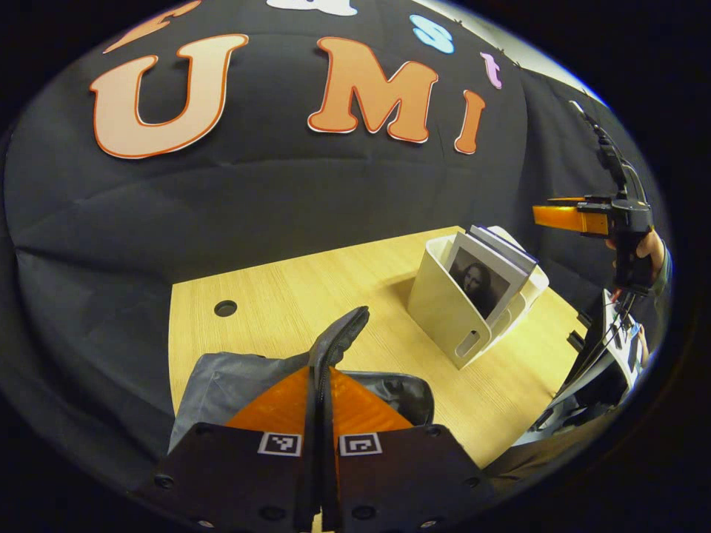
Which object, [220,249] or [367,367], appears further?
[220,249]

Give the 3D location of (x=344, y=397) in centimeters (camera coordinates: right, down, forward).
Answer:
(-0.3, 6.9, 9.5)

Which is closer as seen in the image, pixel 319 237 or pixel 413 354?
pixel 413 354

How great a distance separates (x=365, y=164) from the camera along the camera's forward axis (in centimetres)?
57.5

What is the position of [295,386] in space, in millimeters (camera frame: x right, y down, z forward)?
(-28, 69, 104)

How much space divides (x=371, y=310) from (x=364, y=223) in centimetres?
31.3

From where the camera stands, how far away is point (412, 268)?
729 mm

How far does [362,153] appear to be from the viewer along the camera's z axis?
547 millimetres

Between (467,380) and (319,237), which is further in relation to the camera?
(319,237)

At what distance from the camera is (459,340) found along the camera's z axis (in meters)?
0.43

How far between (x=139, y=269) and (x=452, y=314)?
29.36 inches

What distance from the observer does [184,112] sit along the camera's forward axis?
26.4 centimetres

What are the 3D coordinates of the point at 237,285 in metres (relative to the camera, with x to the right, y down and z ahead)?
(-0.307, 0.056, 0.563)

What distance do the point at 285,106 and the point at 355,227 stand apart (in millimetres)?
441

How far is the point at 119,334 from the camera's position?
40.3 centimetres

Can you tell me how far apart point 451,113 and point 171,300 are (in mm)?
1024

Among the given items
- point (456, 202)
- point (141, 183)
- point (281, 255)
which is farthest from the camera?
point (456, 202)

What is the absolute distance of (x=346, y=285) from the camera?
2.050 feet

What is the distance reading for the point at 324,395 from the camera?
95 mm

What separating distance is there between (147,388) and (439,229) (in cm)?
124.6

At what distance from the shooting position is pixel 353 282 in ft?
2.10

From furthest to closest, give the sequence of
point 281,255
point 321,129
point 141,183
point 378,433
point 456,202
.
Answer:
1. point 456,202
2. point 281,255
3. point 321,129
4. point 141,183
5. point 378,433

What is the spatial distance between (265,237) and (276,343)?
30.8cm
